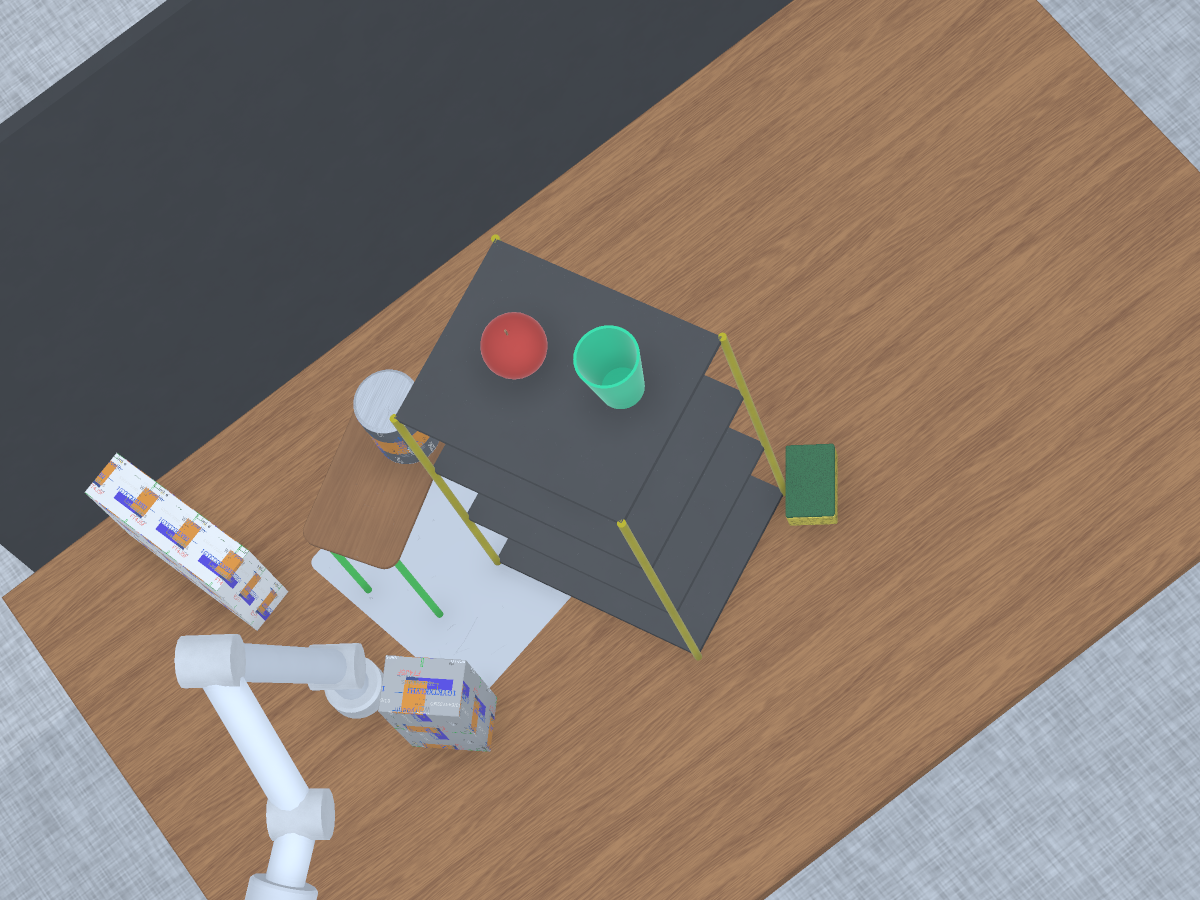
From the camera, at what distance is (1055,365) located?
3.552m

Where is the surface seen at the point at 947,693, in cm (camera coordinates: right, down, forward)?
(39.3, 27.5, 344.5)

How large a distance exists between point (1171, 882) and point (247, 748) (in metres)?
1.712

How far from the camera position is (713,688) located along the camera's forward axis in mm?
3498

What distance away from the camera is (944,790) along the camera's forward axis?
4.370 m

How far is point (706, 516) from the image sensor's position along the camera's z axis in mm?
3389

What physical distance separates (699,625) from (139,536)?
0.665 m

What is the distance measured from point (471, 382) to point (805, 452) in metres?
0.547

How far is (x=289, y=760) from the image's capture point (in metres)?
3.057

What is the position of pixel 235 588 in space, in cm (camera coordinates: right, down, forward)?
(-42.0, 16.0, 351.4)

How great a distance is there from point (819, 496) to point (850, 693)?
23.1 cm

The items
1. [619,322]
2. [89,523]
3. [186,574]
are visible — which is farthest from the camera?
[89,523]

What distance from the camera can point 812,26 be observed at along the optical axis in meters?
3.759

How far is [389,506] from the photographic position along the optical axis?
3389mm

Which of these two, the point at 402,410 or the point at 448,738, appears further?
the point at 448,738

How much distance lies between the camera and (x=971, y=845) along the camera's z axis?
4336mm

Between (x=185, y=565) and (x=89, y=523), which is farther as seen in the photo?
(x=89, y=523)
